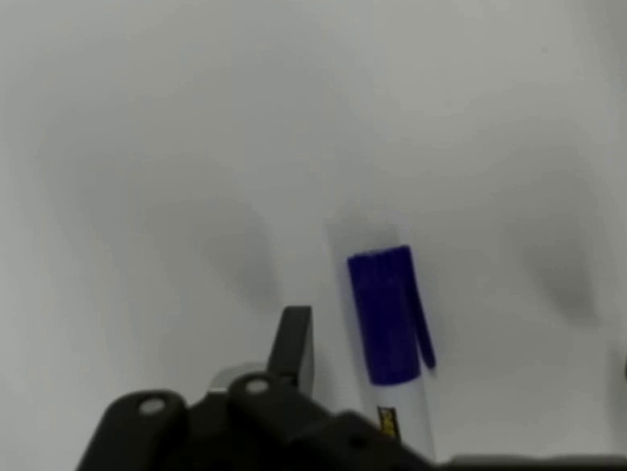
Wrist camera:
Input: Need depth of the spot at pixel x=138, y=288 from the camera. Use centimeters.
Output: 18.5 cm.
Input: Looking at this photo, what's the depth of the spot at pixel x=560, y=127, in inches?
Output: 6.6 in.
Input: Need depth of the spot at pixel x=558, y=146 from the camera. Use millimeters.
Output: 169 mm.
